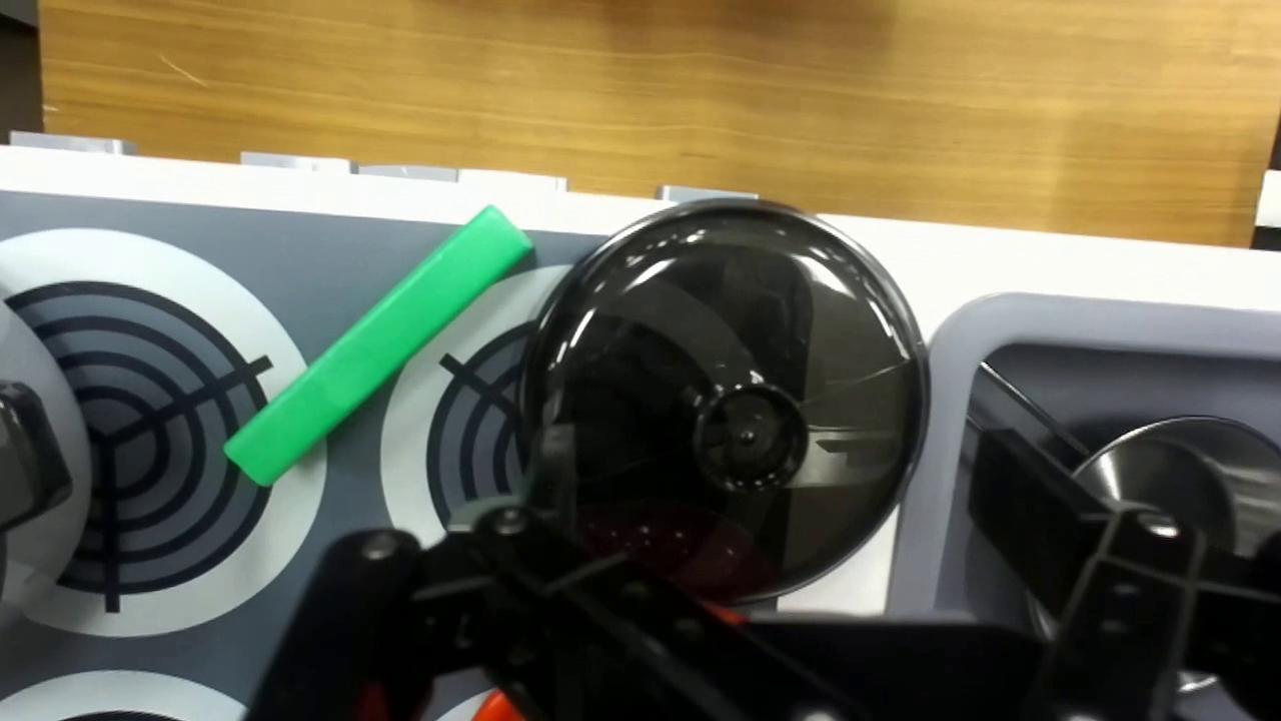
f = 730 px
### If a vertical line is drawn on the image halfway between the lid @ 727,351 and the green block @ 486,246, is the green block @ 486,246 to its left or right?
left

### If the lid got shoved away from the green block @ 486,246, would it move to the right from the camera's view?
yes

